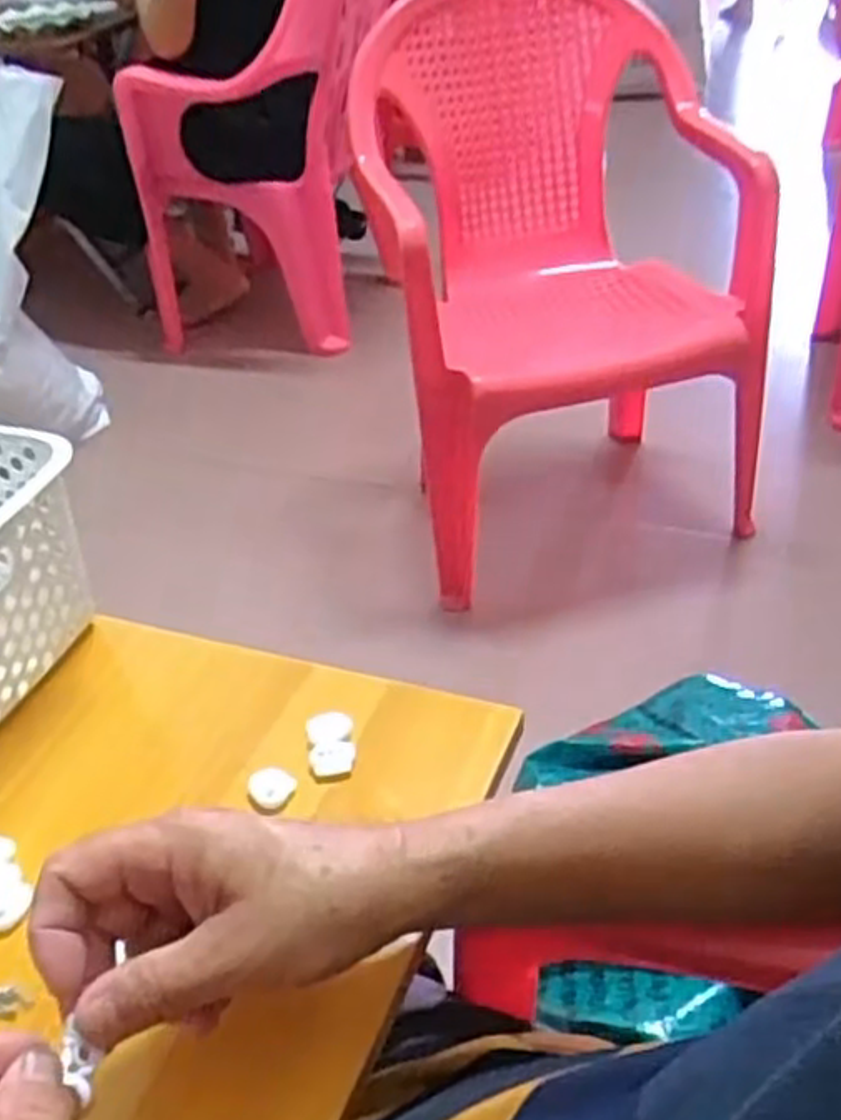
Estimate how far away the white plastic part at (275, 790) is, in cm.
50.8
